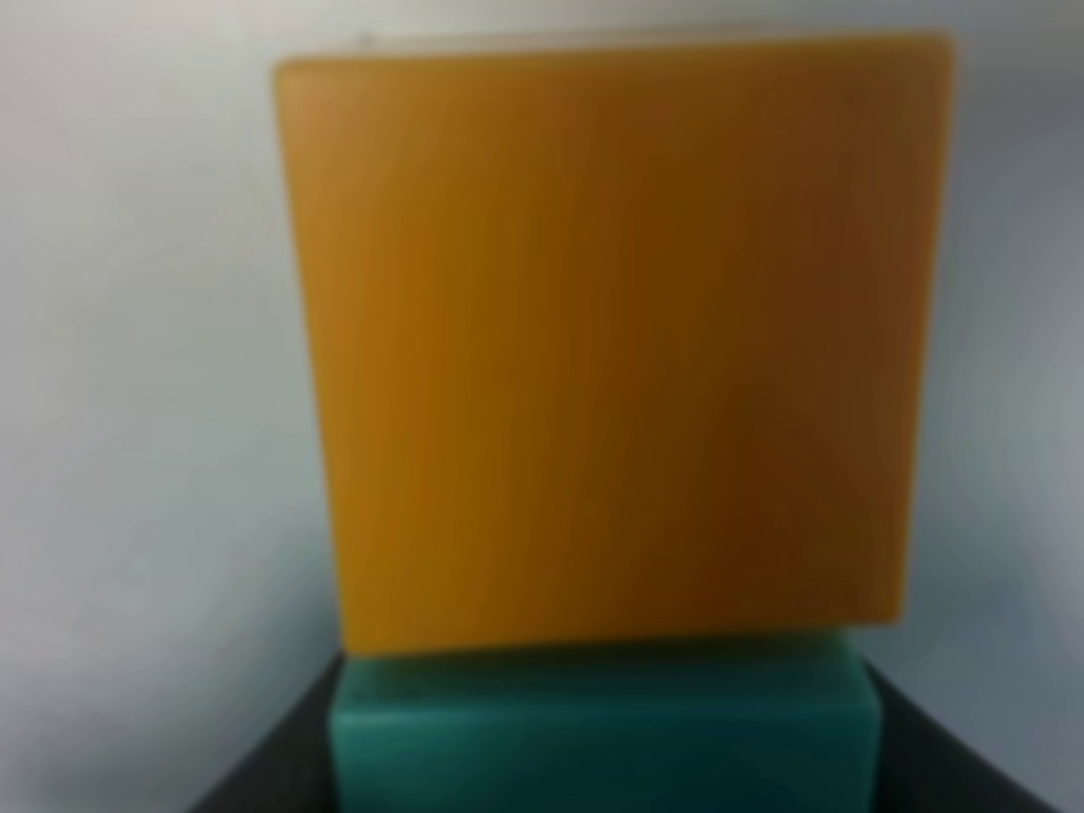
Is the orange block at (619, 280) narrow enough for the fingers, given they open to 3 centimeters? no
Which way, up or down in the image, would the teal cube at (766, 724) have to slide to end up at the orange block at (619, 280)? up
